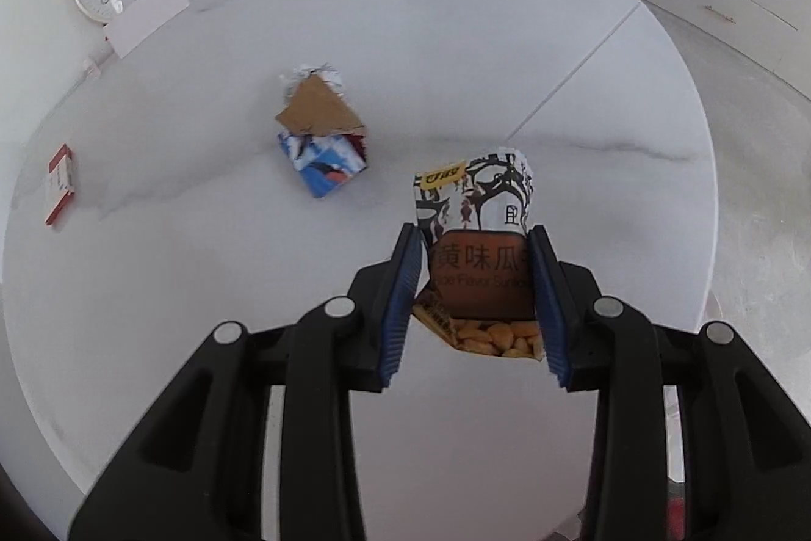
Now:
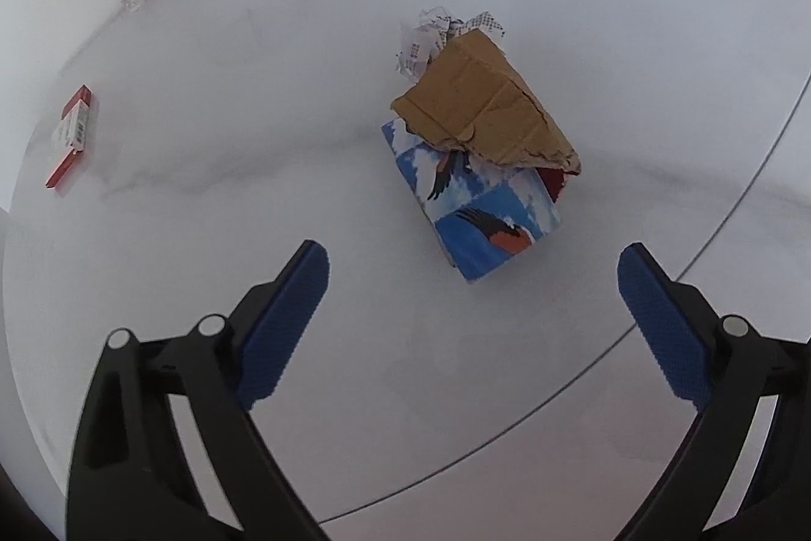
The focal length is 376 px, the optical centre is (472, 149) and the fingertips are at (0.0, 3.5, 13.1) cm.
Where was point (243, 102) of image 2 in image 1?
[195, 137]
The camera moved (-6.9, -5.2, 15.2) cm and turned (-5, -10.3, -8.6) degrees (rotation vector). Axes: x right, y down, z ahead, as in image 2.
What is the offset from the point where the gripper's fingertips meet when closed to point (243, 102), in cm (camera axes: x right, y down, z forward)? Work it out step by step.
Match in image 1: (195, 137)
Lens distortion: too large to triangulate
Depth ≈ 25.2 cm
Right of the camera ≈ -17.8 cm
Down from the camera ≈ -3.7 cm
From the fingertips = (right, down, depth) - fingertips = (-17.8, -3.7, 25.2) - (0.0, 3.5, 13.1) = (-17.8, -7.2, 12.1) cm
Between the fingers? no
